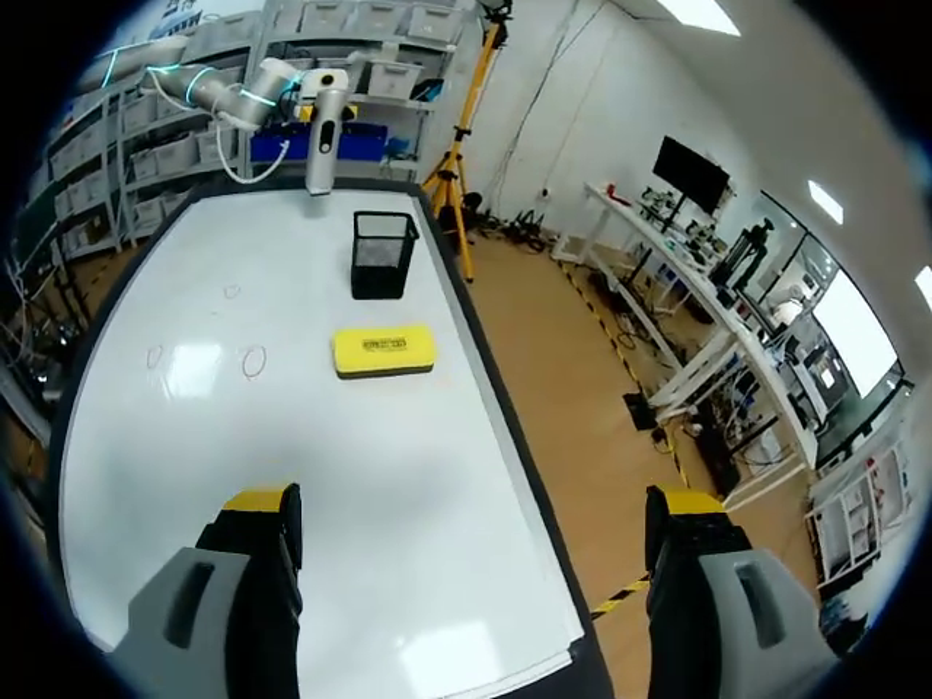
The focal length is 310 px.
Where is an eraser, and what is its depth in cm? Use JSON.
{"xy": [383, 351], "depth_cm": 31.0}
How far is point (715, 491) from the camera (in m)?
1.339
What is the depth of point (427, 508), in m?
0.244
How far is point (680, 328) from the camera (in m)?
2.640
